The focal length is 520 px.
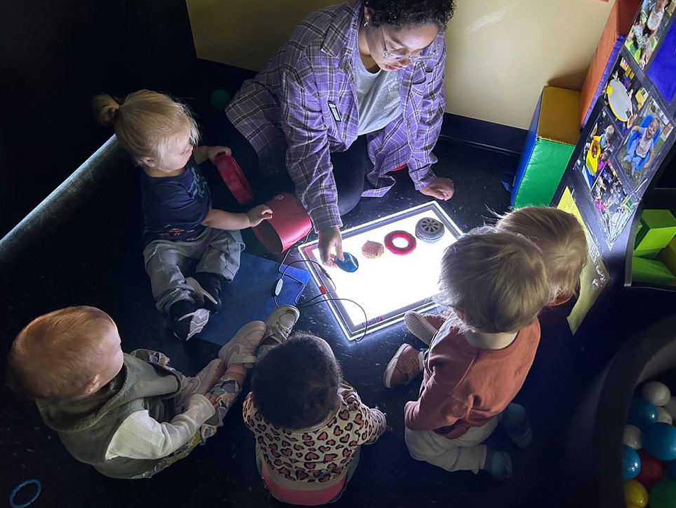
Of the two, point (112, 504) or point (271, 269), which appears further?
point (271, 269)

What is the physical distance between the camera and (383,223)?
163cm

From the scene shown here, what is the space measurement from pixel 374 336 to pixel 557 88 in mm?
948

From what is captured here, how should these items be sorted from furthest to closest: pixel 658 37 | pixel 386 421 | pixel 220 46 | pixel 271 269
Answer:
pixel 220 46, pixel 271 269, pixel 386 421, pixel 658 37

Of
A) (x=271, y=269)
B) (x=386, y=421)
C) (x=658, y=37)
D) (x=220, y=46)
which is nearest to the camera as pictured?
(x=658, y=37)

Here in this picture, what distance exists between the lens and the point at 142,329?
145 centimetres

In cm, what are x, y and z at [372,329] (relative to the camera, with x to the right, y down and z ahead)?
(10, 21, 144)

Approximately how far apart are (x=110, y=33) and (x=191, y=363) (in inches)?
44.9

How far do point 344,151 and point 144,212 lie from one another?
624mm

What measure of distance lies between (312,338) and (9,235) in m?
1.19

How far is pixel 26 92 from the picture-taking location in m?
1.51

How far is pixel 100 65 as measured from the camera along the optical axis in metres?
1.73

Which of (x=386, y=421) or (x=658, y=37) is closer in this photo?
(x=658, y=37)

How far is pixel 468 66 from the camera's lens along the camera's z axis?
1671mm

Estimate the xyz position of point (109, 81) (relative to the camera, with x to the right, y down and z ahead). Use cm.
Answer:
(-79, -60, 179)

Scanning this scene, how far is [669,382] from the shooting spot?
1245 millimetres

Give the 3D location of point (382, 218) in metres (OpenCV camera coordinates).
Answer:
(0.14, -0.11, 1.66)

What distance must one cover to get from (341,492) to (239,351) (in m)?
0.42

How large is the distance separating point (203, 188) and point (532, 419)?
3.47ft

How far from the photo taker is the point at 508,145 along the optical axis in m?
1.84

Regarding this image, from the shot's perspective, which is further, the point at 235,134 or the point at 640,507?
the point at 235,134

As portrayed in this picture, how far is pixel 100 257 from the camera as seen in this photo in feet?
5.27

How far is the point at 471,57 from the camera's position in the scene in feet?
5.39
